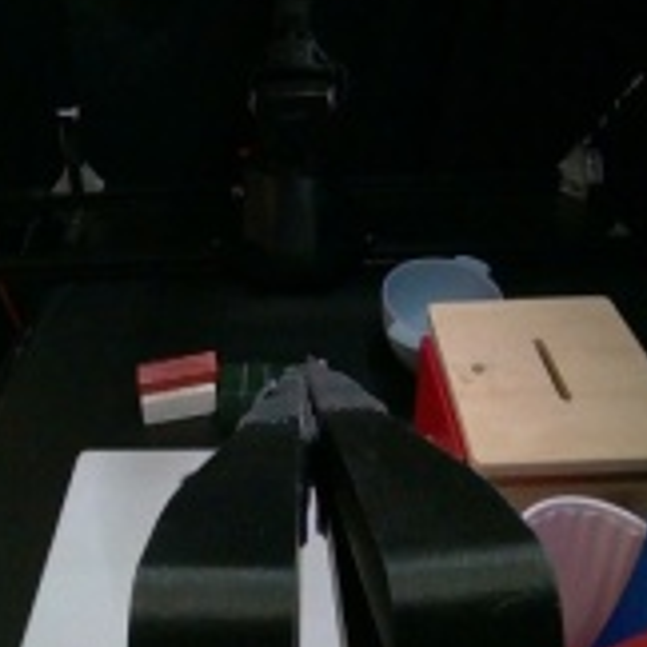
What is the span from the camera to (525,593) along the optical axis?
0.07 m

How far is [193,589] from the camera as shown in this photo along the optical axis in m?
0.07

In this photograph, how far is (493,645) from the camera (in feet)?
0.24

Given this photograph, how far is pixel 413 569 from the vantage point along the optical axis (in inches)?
2.92

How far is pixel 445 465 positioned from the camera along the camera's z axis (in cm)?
9.5

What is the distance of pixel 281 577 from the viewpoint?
2.85 inches

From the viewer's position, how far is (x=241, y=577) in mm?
72
